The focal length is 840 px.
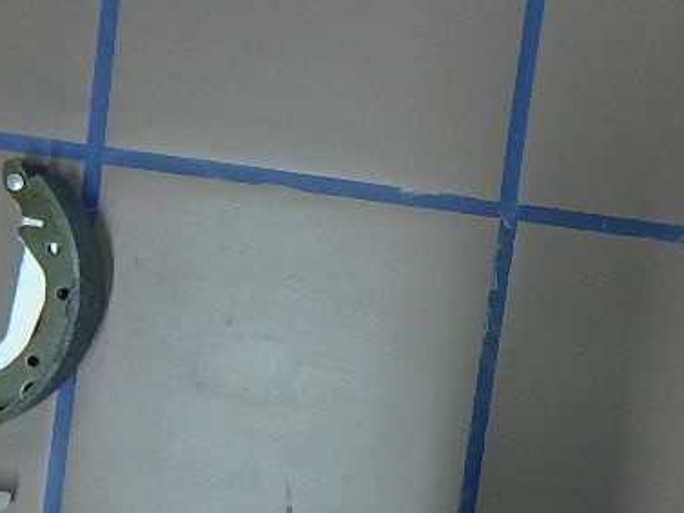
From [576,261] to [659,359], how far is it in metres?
0.075

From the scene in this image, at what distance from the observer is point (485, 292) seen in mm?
481

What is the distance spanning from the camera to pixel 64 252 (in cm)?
48.4

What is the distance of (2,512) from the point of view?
1.696 feet

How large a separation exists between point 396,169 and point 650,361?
0.607ft

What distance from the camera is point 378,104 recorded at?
48.1cm

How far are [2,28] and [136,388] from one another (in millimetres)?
219

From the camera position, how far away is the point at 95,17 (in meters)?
0.495

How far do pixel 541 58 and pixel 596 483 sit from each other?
24.9 centimetres

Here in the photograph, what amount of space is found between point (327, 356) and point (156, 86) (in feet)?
0.599

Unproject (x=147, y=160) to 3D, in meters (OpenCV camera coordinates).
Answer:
(-0.110, -0.055, 0.497)

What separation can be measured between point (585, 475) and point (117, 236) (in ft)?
1.001

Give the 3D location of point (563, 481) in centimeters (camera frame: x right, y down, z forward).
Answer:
(12.9, 13.2, 48.2)

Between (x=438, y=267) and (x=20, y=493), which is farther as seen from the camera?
(x=20, y=493)

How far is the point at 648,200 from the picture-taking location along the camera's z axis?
1.536ft

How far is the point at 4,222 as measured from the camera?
19.96 inches

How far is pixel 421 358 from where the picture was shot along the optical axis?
1.596ft

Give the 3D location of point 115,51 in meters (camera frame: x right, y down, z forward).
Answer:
(-0.128, -0.116, 0.495)

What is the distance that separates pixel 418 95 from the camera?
47.9cm

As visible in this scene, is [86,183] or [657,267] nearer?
[657,267]
